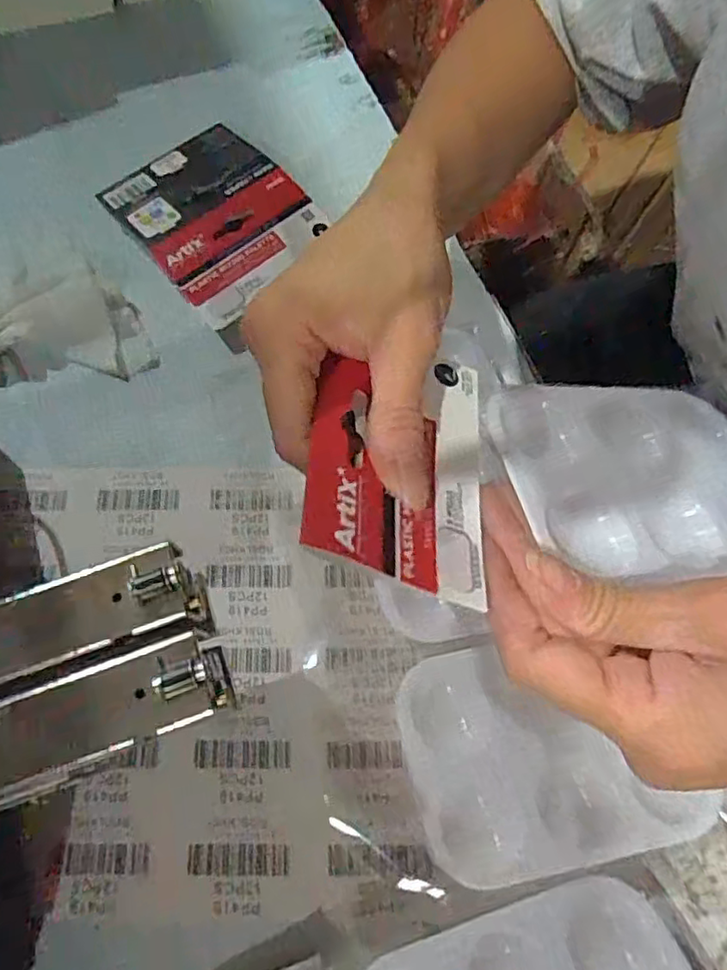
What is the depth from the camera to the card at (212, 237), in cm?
38.1
